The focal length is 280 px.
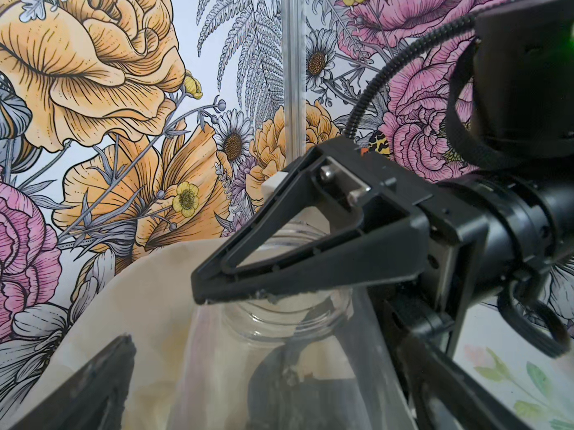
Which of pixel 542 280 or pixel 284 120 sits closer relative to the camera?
pixel 542 280

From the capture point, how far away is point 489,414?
0.068 meters

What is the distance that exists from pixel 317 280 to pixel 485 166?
0.103 meters

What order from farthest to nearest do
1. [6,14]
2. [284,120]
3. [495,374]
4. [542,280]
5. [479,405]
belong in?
[284,120]
[495,374]
[6,14]
[542,280]
[479,405]

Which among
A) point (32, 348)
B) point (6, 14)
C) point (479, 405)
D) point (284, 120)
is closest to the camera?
point (479, 405)

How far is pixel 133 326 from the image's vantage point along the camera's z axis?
0.260 metres

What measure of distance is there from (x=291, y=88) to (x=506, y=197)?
1.997 feet

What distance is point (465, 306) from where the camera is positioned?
0.128m

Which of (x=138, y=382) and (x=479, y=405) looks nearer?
(x=479, y=405)

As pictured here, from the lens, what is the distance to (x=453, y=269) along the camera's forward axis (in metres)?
0.118

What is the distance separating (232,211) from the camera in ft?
2.027

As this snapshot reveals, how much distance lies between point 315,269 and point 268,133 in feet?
1.960

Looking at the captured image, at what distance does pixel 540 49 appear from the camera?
10.7cm

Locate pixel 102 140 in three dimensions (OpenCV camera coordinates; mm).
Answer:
(-250, -95, 354)

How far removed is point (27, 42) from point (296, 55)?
0.497 m

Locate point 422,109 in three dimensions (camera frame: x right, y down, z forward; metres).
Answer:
(0.266, -0.197, 0.550)

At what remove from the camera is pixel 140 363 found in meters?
0.262

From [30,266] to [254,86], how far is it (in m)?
0.468

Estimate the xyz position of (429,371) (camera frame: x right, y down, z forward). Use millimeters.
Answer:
(42, 43, 88)

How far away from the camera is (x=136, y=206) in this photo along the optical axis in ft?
1.377

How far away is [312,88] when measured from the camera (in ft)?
2.145

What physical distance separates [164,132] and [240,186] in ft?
0.724
